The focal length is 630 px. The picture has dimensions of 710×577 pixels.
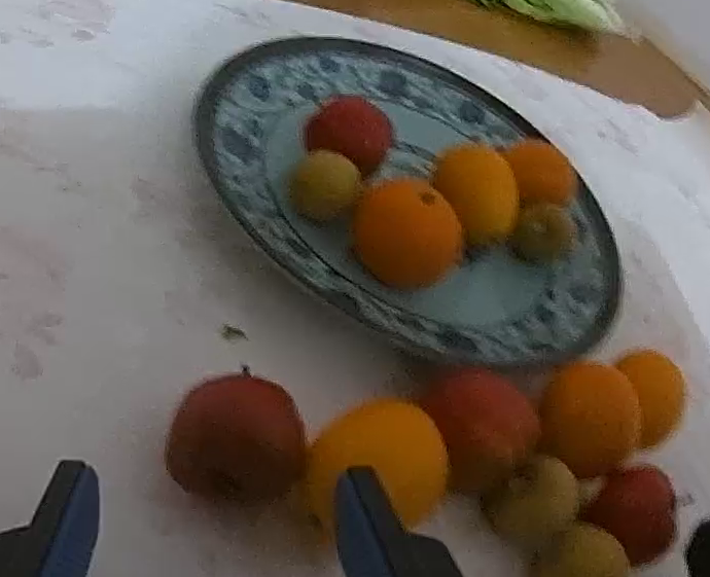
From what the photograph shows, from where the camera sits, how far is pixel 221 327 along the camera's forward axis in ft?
0.573

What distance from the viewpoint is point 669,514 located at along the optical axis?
0.527ft

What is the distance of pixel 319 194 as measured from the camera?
198 millimetres

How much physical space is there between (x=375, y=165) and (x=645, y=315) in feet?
0.472

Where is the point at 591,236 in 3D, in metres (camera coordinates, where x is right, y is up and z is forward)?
(0.101, 0.022, 0.256)

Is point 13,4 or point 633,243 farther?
point 633,243

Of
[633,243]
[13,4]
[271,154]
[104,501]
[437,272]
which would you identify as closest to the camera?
[104,501]

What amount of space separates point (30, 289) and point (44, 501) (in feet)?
0.280

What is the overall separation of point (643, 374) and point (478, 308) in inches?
2.44

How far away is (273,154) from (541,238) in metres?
0.104

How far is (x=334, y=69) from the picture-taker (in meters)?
0.271

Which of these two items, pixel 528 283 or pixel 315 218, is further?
pixel 528 283

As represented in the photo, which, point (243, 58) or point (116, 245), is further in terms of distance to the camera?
point (243, 58)

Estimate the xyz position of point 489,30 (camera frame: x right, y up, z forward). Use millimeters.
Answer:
(106, 187, 433)

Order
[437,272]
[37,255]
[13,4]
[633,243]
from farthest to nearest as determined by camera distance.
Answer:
[633,243] > [13,4] > [437,272] > [37,255]

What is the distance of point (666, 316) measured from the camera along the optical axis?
10.67 inches

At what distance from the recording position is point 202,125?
201 mm

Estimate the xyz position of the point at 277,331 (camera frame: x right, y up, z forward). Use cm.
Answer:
(-2.2, -1.2, 18.1)

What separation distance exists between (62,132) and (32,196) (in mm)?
36

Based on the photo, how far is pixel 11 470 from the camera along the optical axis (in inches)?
4.94

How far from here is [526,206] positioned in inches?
9.67

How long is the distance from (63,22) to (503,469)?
257 mm

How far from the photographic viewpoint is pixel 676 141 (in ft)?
1.390
